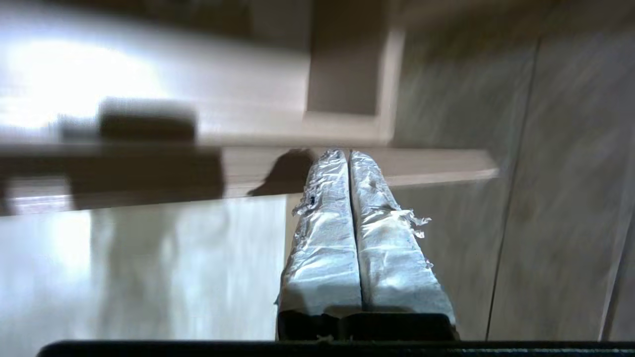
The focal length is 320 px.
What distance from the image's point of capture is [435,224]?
37.8 cm

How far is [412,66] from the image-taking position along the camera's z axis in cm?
39.6

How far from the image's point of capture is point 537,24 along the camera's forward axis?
278mm

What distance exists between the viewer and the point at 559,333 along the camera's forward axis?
0.280 meters

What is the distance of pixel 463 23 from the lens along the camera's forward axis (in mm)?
334
